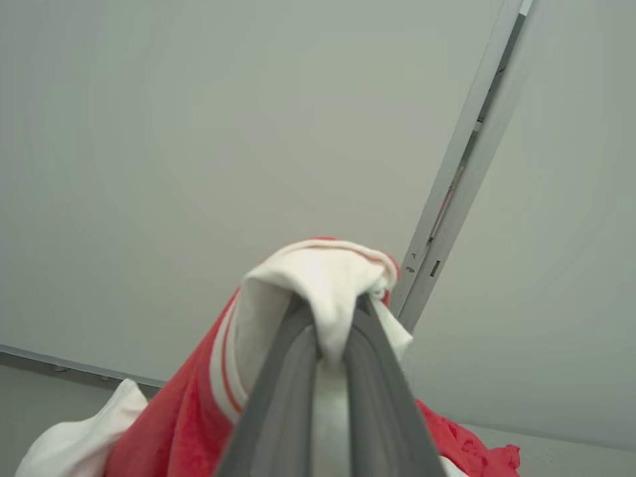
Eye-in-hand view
depth to point x=278, y=31: 48.6 centimeters
depth to point x=470, y=79: 52.5 centimeters
depth to point x=49, y=32: 47.2 centimeters
